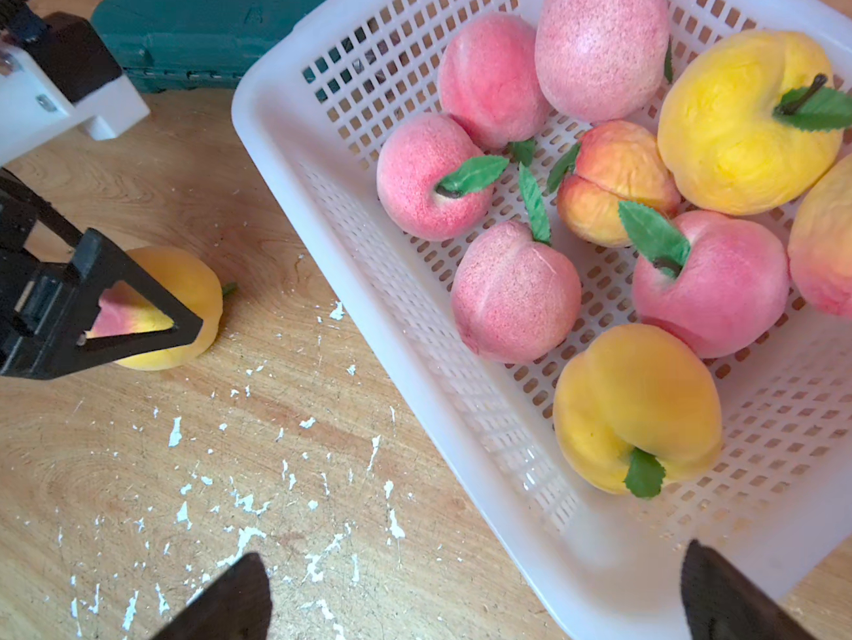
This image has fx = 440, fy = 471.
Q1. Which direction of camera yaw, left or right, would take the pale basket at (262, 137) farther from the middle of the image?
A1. Right.

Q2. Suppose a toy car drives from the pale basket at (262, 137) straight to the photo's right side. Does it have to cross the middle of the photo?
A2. Yes.

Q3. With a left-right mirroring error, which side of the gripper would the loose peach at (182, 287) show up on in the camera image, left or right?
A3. Right.

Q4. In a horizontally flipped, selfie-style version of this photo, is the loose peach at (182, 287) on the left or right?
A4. Right.

